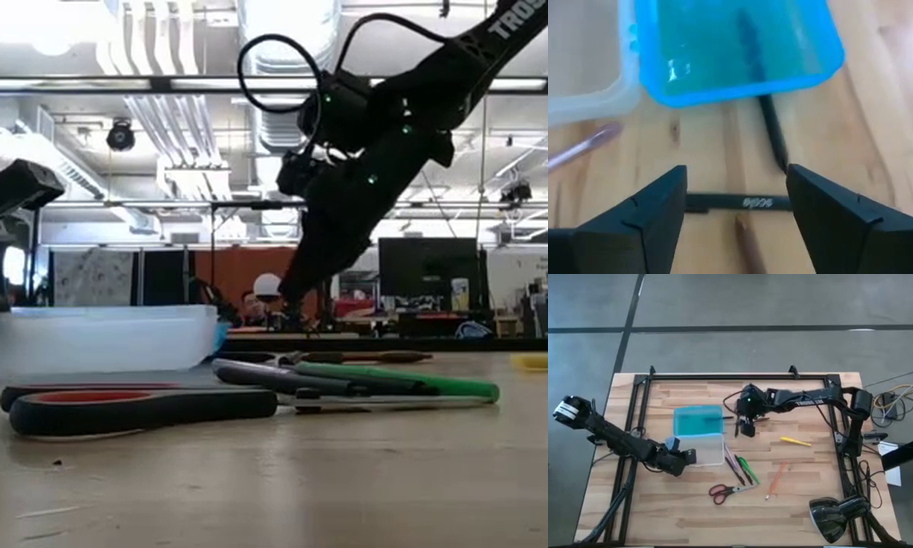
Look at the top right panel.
Depth-wise, along the approach, the dark pen seen at (x=739, y=202) lies in front of the fingers by 4.3 centimetres.
For the arm to point straight at the dark pen seen at (x=739, y=202), its up/down shift in the gripper's own frame is 4.2 centimetres down.
